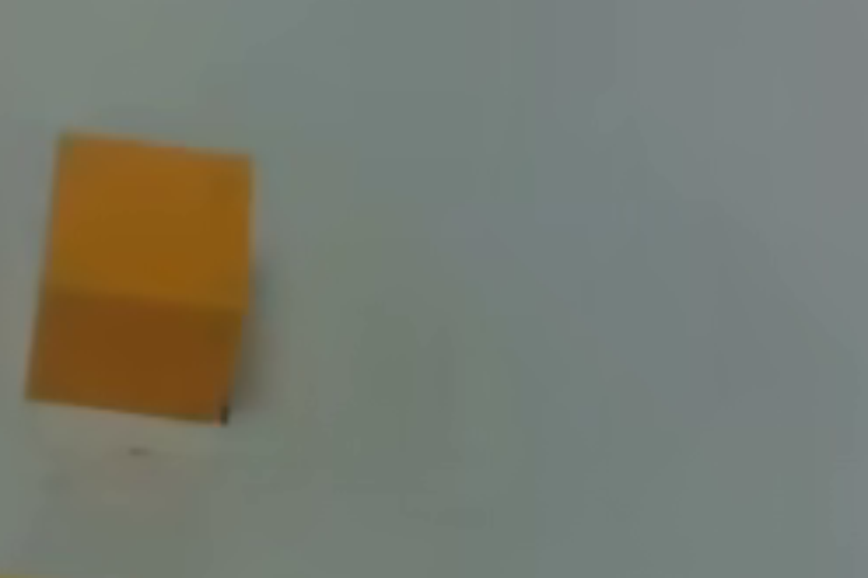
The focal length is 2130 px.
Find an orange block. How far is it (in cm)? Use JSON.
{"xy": [145, 281], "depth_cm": 41.6}
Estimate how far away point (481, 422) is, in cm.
46.5
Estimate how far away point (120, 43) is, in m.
0.515
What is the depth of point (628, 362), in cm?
48.4
